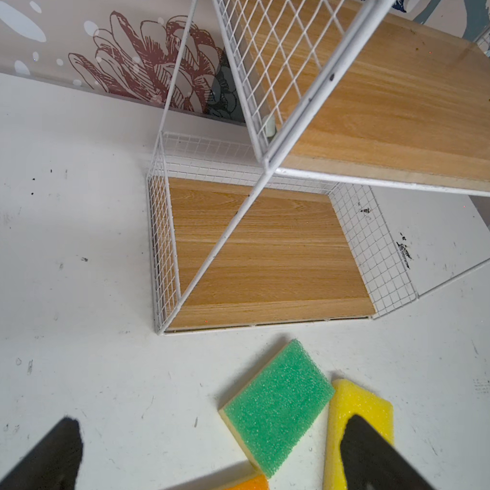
Q1. A vertical partition drawn in the image halfway between the light green foam sponge seen at column 270, row 415 and the yellow foam sponge seen at column 354, row 401 splits the picture in two. Which part holds the yellow foam sponge seen at column 354, row 401: left or right?
A1. Right.

Q2. If this photo were flipped horizontally, left to right, would the yellow foam sponge seen at column 354, row 401 be on the right or left side of the light green foam sponge seen at column 270, row 415?
A2. Left.

